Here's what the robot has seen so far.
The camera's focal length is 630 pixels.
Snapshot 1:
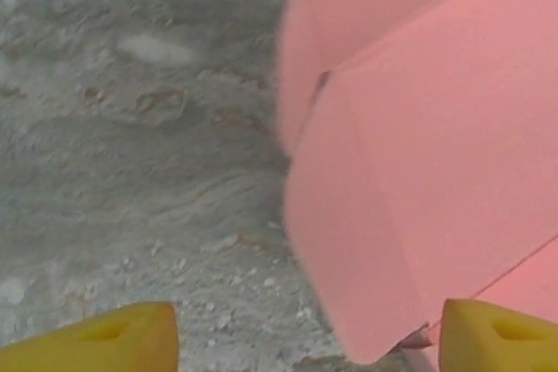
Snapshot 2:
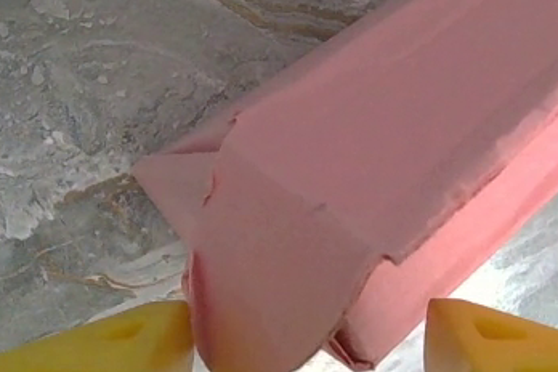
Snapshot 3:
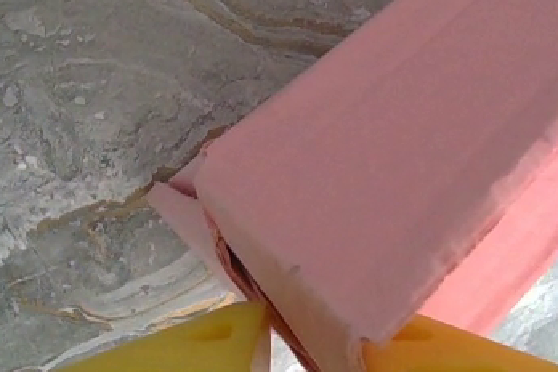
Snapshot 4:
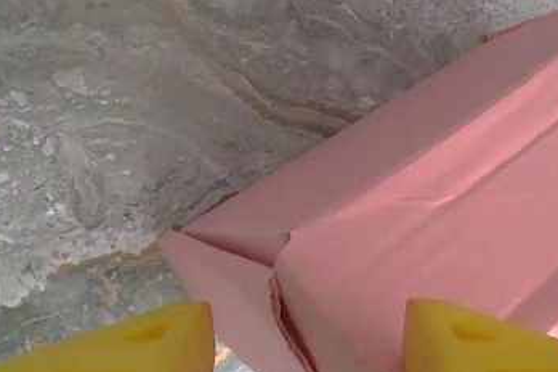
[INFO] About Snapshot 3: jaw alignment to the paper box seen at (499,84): Right: 2.6 cm, up: 3.7 cm.
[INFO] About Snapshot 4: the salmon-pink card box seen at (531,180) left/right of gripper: Right.
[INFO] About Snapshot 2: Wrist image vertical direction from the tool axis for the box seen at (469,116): Up.
